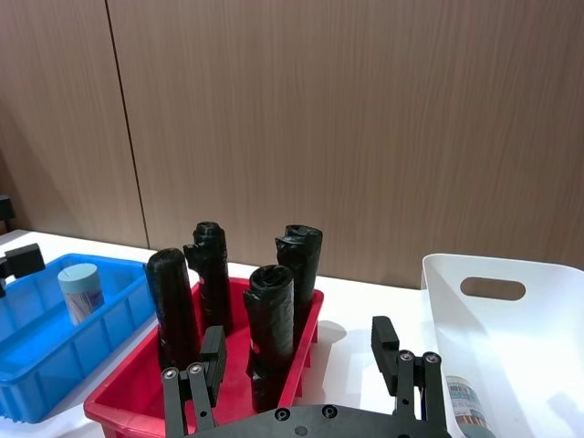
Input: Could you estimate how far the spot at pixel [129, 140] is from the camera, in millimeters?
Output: around 683mm
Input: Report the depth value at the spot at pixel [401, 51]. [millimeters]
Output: around 491mm
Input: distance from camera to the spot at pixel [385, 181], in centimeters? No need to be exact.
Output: around 56cm
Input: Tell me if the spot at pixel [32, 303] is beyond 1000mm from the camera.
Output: no
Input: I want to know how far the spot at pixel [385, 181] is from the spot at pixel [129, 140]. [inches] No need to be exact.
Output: around 19in
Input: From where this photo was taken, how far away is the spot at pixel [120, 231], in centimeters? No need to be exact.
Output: around 77cm
